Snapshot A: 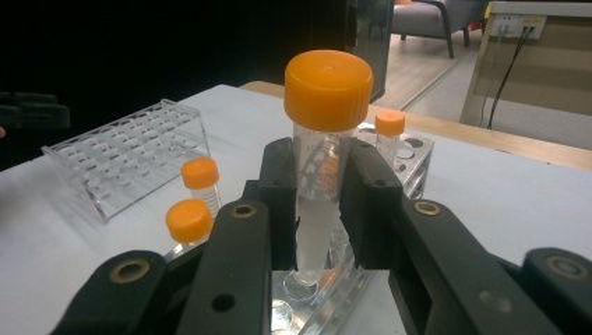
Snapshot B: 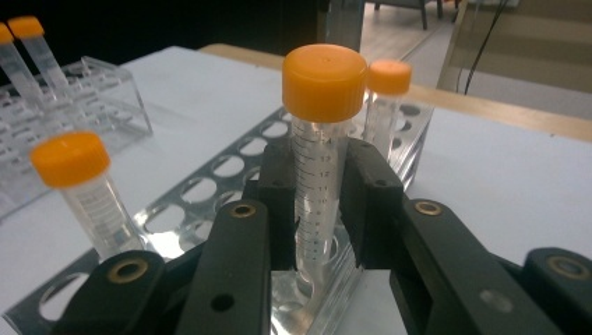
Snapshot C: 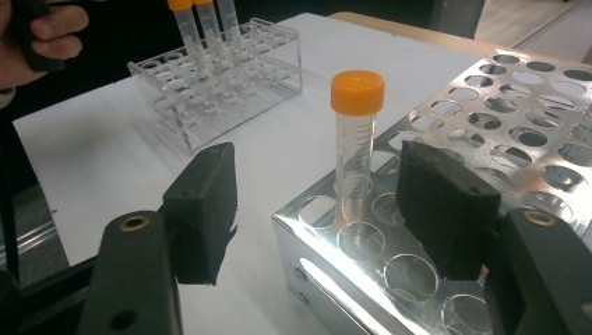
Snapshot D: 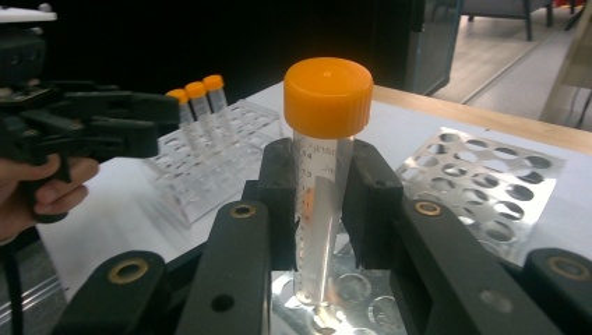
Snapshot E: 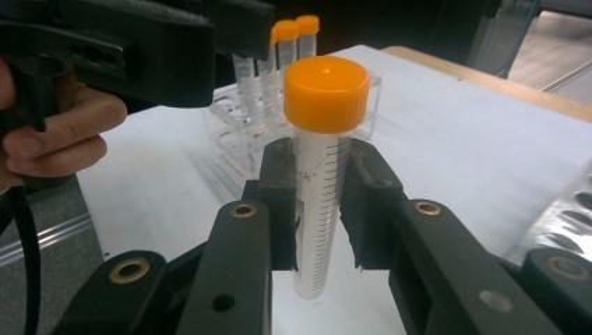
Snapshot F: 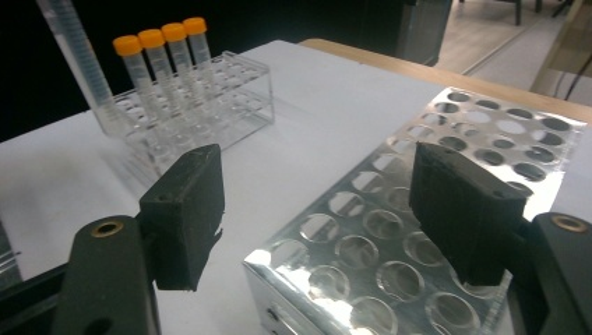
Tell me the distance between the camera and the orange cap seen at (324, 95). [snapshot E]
About 6 cm.
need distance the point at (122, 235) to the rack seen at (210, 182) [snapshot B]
About 5 cm.
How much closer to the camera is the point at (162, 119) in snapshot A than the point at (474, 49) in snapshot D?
234 cm.
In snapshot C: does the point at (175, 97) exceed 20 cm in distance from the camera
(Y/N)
Y.
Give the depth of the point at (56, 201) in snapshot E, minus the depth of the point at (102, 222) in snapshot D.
87 cm.
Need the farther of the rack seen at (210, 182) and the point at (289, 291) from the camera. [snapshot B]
The rack seen at (210, 182).
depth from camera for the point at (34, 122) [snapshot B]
About 24 cm.
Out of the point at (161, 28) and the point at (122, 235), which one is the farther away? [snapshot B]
The point at (161, 28).
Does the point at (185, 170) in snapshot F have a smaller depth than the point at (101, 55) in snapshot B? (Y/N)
Y.
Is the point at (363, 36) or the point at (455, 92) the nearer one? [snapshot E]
The point at (455, 92).
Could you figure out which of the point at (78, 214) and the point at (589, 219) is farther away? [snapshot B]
The point at (589, 219).
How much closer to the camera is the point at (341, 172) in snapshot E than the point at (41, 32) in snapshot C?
16 cm.
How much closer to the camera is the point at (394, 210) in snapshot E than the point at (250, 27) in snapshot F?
99 cm.
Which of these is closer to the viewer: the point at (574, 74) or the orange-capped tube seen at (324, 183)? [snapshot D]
The orange-capped tube seen at (324, 183).
